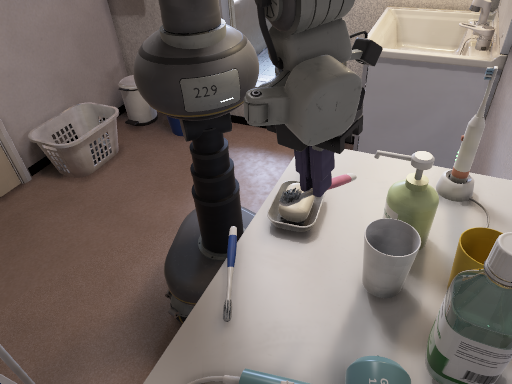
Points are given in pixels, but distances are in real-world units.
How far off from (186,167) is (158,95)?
4.616ft

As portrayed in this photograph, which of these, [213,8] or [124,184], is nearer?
[213,8]

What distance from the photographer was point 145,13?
2517 mm

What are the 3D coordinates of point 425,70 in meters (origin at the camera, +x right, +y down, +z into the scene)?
(0.626, -0.449, 1.439)

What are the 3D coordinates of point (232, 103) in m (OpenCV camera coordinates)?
(-0.060, -0.225, 0.993)

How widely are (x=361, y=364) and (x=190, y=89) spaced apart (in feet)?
2.33

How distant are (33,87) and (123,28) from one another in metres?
0.76

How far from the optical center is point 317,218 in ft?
2.33

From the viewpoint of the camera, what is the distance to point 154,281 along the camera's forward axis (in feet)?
5.55

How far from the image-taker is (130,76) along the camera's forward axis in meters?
2.67

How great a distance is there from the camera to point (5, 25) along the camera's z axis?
6.660ft

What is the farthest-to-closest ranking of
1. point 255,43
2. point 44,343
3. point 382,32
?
1. point 255,43
2. point 382,32
3. point 44,343

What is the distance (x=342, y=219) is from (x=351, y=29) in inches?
64.77

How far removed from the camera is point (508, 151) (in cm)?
95.1

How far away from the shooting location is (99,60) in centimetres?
263.8

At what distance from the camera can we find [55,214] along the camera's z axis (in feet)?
6.81

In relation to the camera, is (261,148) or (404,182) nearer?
(404,182)

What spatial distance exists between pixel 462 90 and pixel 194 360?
54.06 inches

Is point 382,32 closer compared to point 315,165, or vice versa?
point 315,165

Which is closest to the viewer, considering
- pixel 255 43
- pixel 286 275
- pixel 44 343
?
pixel 286 275

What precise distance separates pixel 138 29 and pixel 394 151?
1.90m

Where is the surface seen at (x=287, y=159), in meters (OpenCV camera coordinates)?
(0.190, -0.196, 2.354)

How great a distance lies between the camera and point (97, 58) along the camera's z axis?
8.593 ft
